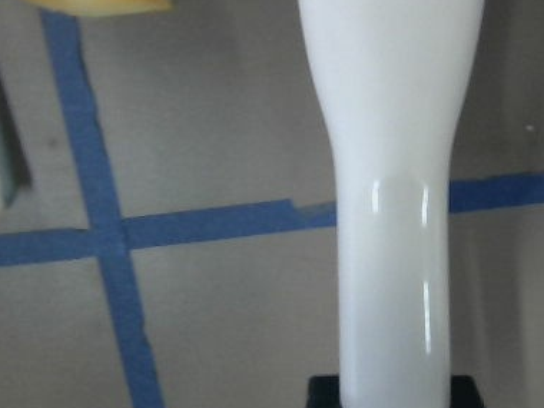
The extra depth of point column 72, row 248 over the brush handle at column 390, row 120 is 8.4 cm.
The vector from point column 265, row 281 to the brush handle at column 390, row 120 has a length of 9.4 cm.
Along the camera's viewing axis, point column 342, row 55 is 12.1 cm out.
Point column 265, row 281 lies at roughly 20.2 cm from the camera.
